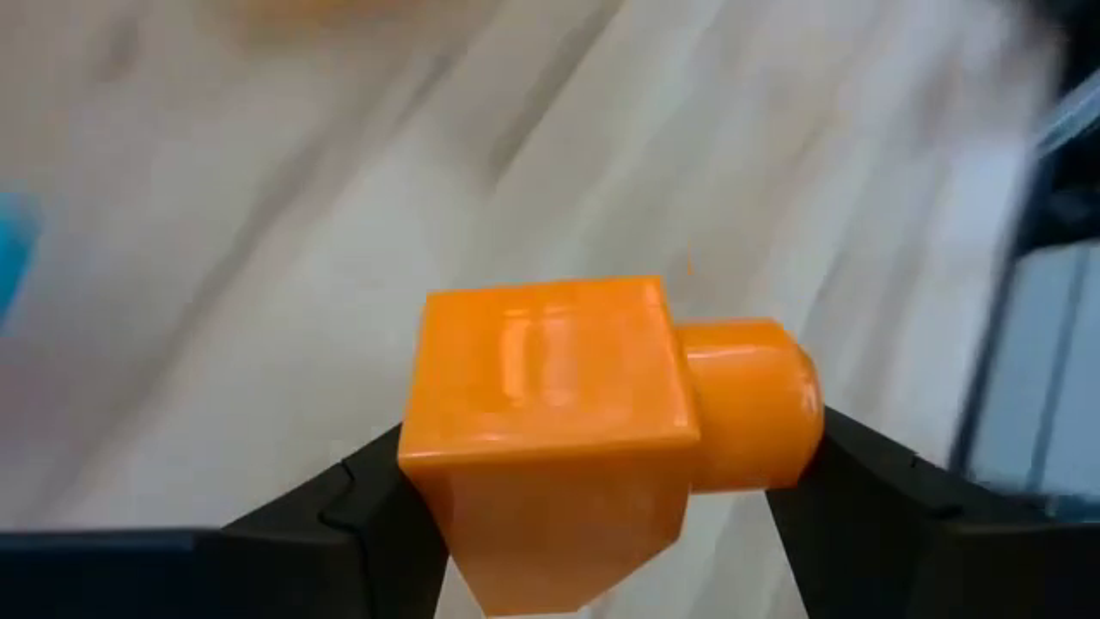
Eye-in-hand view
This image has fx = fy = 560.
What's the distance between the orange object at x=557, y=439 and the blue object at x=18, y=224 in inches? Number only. 7.6
